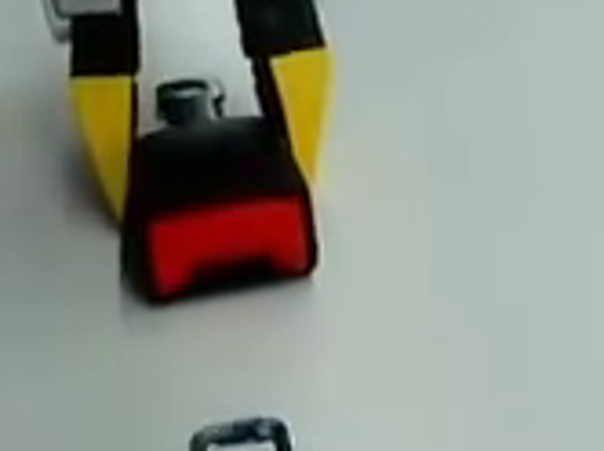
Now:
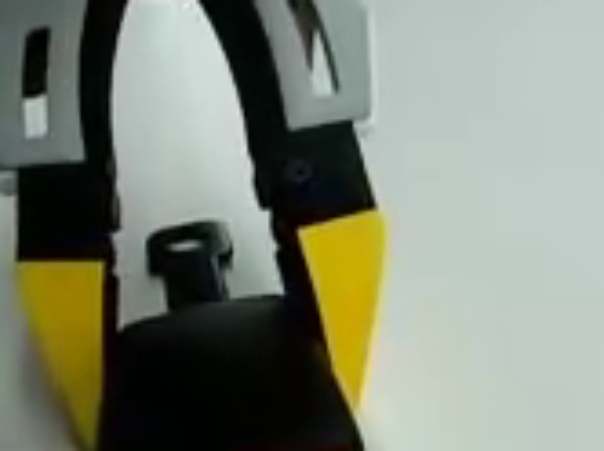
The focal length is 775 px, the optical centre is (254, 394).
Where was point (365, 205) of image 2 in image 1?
[318, 44]
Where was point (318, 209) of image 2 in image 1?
[285, 46]
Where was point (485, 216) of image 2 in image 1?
[431, 83]
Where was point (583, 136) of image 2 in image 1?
[528, 32]
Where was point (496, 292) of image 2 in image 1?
[431, 130]
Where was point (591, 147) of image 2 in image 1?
[532, 40]
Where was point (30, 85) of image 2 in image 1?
out of view
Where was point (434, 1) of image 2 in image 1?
out of view
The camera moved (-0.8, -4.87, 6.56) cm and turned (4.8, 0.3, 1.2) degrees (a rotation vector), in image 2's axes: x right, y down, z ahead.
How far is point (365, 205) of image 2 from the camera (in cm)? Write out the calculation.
Match in image 1: (318, 44)
Lens distortion: too large to triangulate
Depth by eye ≈ 17.7 cm
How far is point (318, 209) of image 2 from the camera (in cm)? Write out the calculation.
Match in image 1: (285, 46)
Lens distortion: too large to triangulate
Depth by eye ≈ 17.6 cm
